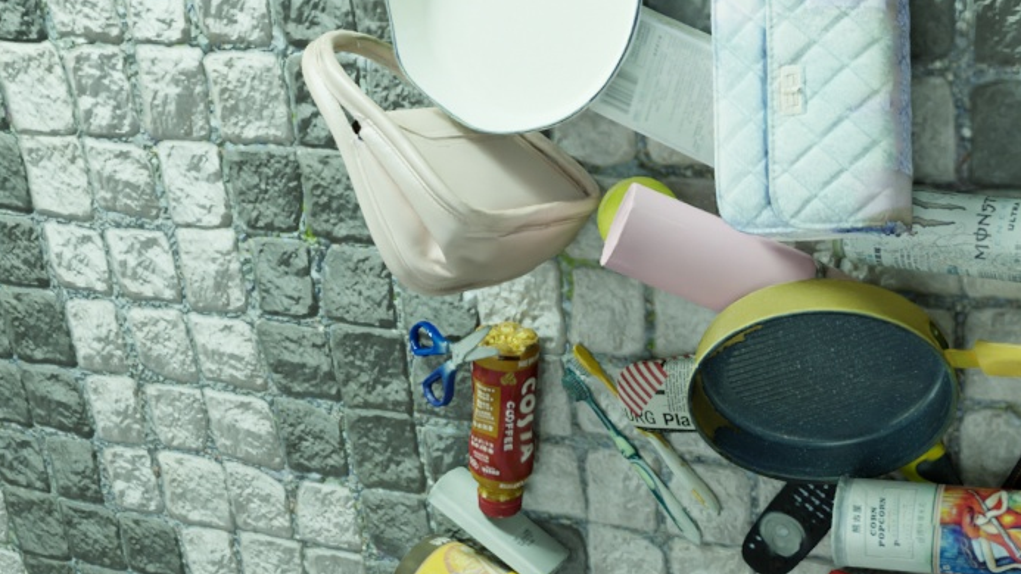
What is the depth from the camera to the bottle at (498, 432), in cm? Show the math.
Opposite edges: (507, 321), (498, 517)
Physical size parallel to the image plane ≈ 17.1 cm
Size in pixels = √((507 - 498)² + (517 - 321)²) = 196 px
Focal length ≈ 1350 px
Distance from the camera = focal length · physical size / size in pixels = 1350 · 17.1 / 196 = 117.8 cm
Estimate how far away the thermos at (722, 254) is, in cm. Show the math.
Opposite edges: (609, 190), (809, 279)
Physical size parallel to the image plane ≈ 16.0 cm
Size in pixels = √((809 - 609)² + (279 - 190)²) = 219 px
Distance from the camera = focal length · physical size / size in pixels = 1350 · 16.0 / 219 = 98.6 cm
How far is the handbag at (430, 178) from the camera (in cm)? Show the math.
Opposite edges: (300, 61), (581, 229)
Physical size parallel to the image plane ≈ 24.8 cm
Size in pixels = √((581 - 300)² + (229 - 61)²) = 327 px
Distance from the camera = focal length · physical size / size in pixels = 1350 · 24.8 / 327 = 102.4 cm
